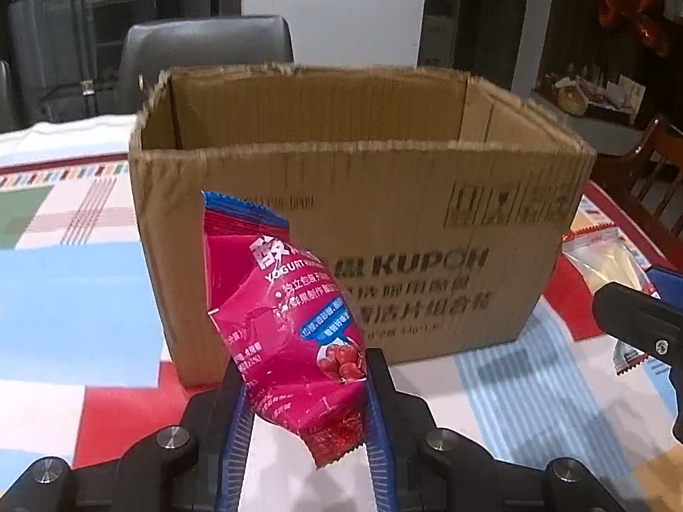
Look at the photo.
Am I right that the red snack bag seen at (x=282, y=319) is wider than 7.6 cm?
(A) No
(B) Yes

(A)

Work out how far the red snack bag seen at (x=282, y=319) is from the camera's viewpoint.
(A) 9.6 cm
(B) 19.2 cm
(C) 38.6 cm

(A)

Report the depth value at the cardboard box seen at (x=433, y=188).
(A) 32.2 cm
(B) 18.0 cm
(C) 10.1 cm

(B)

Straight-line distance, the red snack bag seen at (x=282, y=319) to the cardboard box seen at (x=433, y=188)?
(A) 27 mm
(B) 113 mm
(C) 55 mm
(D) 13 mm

(B)

